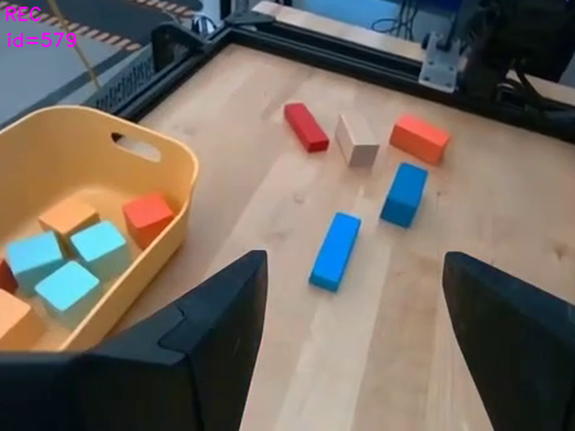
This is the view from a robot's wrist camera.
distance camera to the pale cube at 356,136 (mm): 450
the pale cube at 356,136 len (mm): 70
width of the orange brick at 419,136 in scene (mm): 42
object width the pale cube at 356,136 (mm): 40
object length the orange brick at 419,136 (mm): 64
